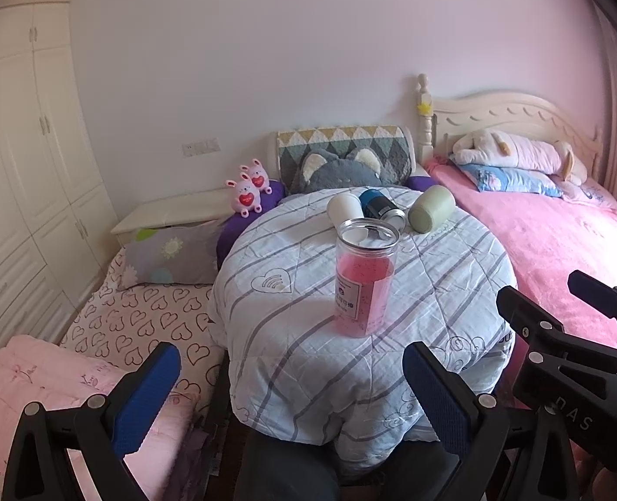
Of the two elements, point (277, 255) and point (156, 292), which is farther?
point (156, 292)

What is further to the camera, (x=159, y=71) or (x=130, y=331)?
(x=159, y=71)

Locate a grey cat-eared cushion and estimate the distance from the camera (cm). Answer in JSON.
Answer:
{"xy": [339, 172], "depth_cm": 115.4}

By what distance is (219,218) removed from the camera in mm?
1305

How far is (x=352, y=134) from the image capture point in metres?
1.26

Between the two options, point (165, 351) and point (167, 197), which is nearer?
point (165, 351)

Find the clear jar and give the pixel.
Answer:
[364, 278]

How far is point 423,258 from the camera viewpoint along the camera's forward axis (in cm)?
44.1

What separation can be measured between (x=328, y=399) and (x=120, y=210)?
7.046 ft

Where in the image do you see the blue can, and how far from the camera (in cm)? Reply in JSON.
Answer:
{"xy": [381, 205], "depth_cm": 50.2}

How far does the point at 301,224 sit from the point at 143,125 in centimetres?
155.0

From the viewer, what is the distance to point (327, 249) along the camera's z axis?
0.49 m

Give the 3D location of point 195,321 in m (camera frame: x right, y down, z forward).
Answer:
(-0.428, 0.269, 0.935)

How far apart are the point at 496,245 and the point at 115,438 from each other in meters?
0.60

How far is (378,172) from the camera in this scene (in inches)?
46.70

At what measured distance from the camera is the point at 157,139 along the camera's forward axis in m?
1.45

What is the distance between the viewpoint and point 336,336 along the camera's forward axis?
323 millimetres

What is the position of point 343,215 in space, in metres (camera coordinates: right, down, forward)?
(0.064, -0.066, 0.491)

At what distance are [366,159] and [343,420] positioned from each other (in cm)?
109.0

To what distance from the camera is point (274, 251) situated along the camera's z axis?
0.50 meters
